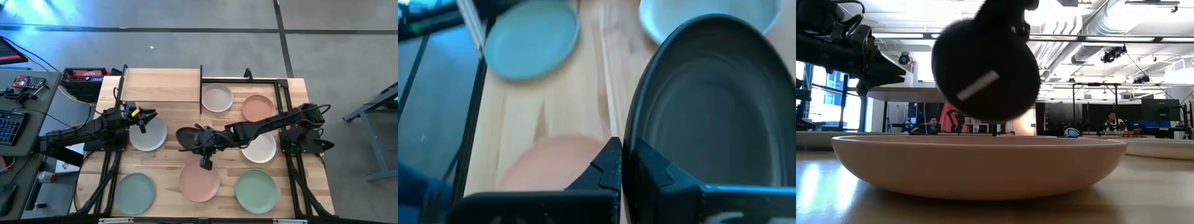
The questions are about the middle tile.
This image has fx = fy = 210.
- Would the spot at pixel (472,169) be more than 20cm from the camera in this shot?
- yes
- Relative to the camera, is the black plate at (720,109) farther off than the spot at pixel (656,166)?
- yes
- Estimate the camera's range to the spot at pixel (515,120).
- about 35.5cm
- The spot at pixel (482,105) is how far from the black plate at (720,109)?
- about 37.8cm
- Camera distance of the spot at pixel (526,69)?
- about 39.0cm
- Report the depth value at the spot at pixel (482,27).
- about 43.8cm
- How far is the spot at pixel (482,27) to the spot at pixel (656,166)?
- about 48.2cm
